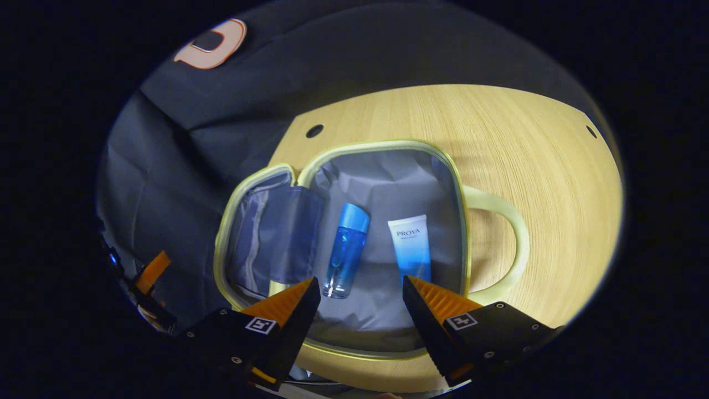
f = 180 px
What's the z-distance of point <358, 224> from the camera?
9.6 inches
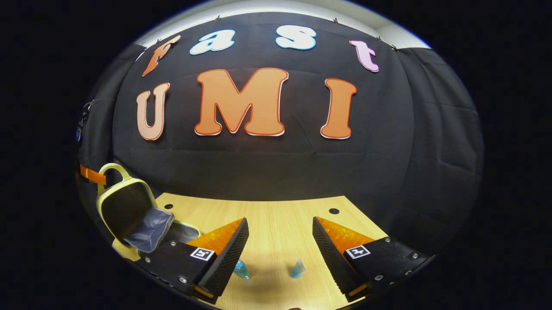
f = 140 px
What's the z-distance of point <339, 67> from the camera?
17.8 inches
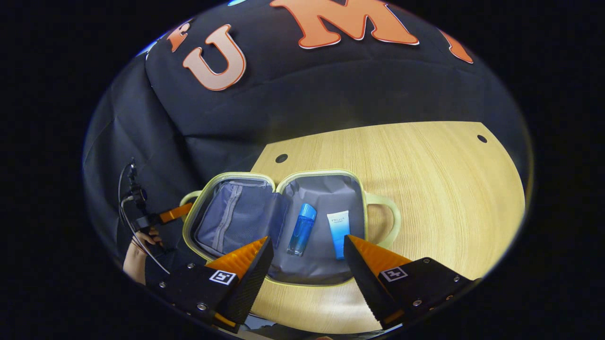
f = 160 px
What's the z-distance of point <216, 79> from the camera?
14.8 inches
